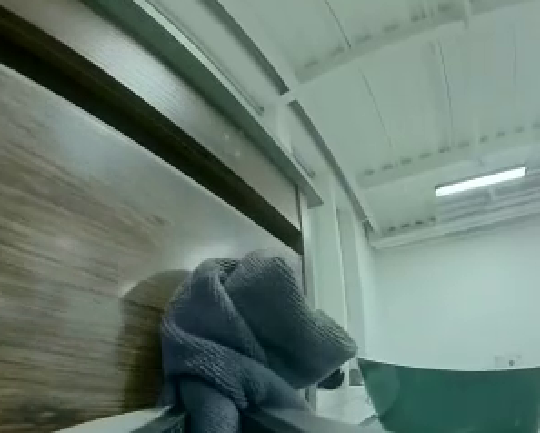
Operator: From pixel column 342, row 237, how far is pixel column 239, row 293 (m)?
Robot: about 3.439 m
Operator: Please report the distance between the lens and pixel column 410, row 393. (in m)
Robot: about 1.405 m
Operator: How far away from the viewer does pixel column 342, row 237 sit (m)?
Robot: about 3.405 m
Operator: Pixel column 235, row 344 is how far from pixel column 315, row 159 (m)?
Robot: about 2.890 m
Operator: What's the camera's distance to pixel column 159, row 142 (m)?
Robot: about 0.137 m
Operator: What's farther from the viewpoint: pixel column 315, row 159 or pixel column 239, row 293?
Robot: pixel column 315, row 159
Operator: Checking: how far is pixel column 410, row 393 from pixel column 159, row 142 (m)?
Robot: about 1.906 m
